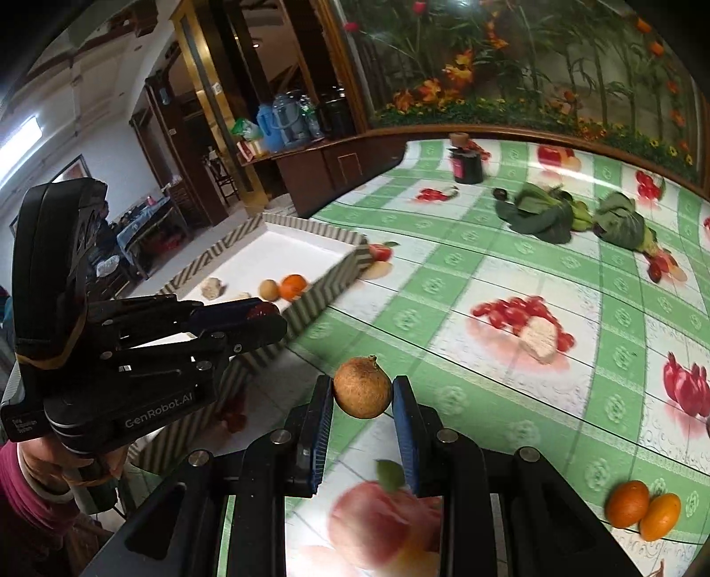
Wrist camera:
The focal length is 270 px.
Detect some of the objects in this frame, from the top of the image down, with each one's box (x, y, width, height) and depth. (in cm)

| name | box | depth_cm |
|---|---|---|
| blue plastic jug | [272, 94, 39, 55] | 123.6 |
| blue plastic jug | [256, 103, 28, 50] | 143.3 |
| striped cardboard box | [129, 213, 242, 261] | 16.9 |
| orange fruit | [280, 274, 28, 28] | 27.9 |
| green leafy vegetable | [376, 460, 30, 33] | 15.2 |

